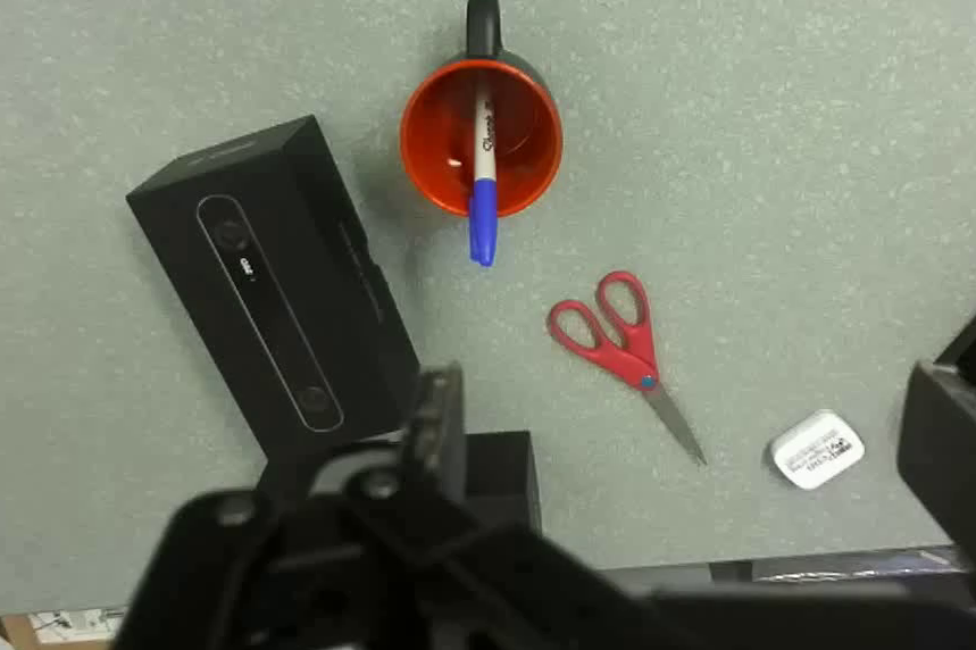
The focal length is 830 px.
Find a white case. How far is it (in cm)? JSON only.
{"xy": [815, 449], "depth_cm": 61.8}
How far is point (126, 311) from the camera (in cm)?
60.5
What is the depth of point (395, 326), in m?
0.58
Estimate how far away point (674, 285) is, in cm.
57.8
